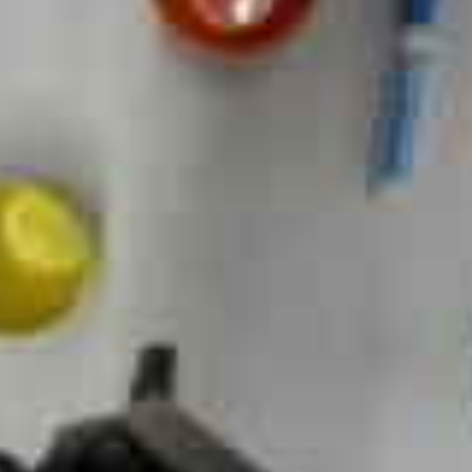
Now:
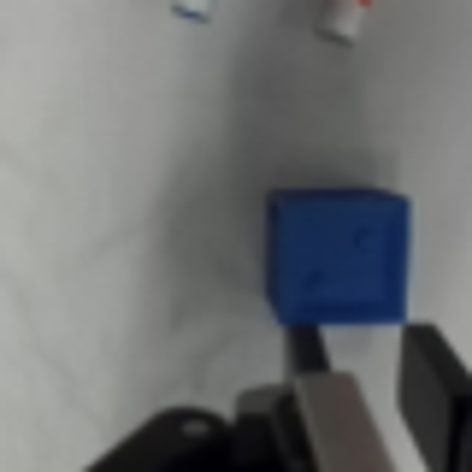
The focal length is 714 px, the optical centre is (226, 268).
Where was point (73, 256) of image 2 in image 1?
[323, 390]
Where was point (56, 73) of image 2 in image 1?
[302, 256]
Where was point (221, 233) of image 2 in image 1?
[440, 361]
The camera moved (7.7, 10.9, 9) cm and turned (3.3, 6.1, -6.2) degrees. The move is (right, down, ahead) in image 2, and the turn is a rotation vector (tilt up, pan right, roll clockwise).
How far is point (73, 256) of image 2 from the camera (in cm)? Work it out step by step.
Same point in image 1: (323, 390)
Lens distortion: small
Corrected for the turn = (323, 390) rotated by (-3.3, -6.1, 6.2) degrees = (231, 437)
Shift in y = 437 - 256 = 181 px
Pixels from centre = 437 - 268 = 169 px
Depth = (focal length * move down - pixels from centre * move ahead) / shift = (714 * 10.9 - 169 * 9) / 181 = (7782.6 - 1521) / 181 = 6261.6 / 181 = 34.6 cm
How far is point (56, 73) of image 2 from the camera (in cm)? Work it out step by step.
Same point in image 1: (302, 256)
Lens distortion: small
Corrected for the turn = (302, 256) rotated by (-3.3, -6.1, 6.2) degrees = (224, 301)
Shift in y = 301 - 73 = 228 px
Pixels from centre = 301 - 268 = 33 px
Depth = (focal length * move down - pixels from centre * move ahead) / shift = (714 * 10.9 - 33 * 9) / 228 = (7782.6 - 297) / 228 = 7485.6 / 228 = 32.8 cm
